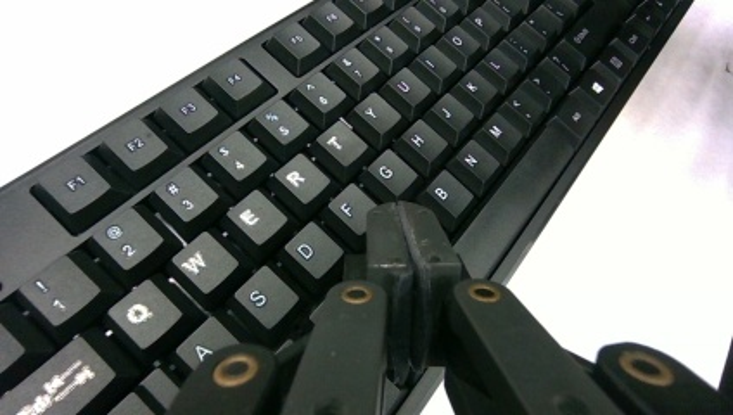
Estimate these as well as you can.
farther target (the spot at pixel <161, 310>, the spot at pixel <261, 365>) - The spot at pixel <161, 310>
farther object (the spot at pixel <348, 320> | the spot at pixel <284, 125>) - The spot at pixel <284, 125>
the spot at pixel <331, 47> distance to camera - 6 inches
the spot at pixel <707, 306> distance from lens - 6 inches
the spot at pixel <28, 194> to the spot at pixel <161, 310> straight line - 2 inches
